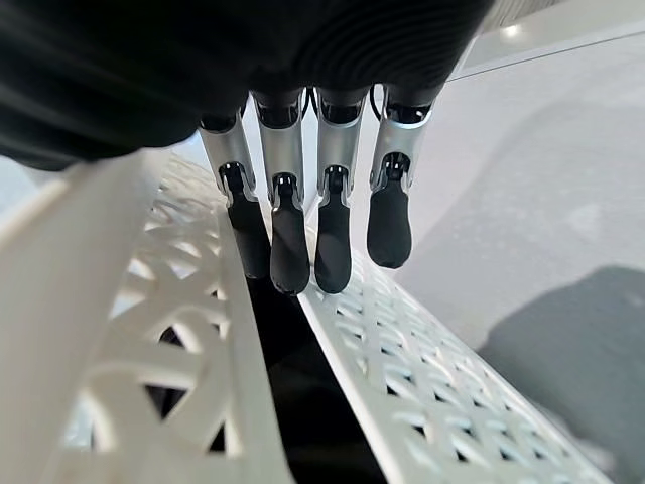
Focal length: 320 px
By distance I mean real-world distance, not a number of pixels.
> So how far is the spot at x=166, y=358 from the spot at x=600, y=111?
0.167 m
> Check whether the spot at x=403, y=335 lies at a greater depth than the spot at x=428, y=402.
Yep
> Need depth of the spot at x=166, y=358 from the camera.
0.060 m
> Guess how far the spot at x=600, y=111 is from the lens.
0.120 m
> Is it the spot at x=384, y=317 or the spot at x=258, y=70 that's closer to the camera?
The spot at x=258, y=70
